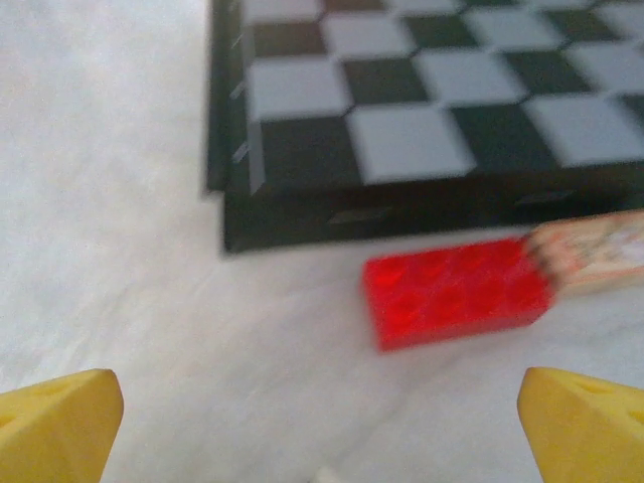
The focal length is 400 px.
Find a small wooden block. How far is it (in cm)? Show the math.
Location: (594, 254)
Edge pixels: (585, 218), (595, 290)
Apparent size = sqrt((595 - 585)**2 + (290 - 218)**2) = 73 px
True size ~ 3.1 cm
Depth = focal length * true size / apparent size = 400 * 3.1 / 73 = 17.0 cm
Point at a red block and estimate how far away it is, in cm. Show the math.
Location: (433, 296)
Edge pixels: (371, 306), (542, 275)
Apparent size = sqrt((542 - 371)**2 + (306 - 275)**2) = 174 px
True size ~ 6.6 cm
Depth = focal length * true size / apparent size = 400 * 6.6 / 174 = 15.2 cm
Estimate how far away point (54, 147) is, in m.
0.208
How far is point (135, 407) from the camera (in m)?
0.137
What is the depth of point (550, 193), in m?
0.164
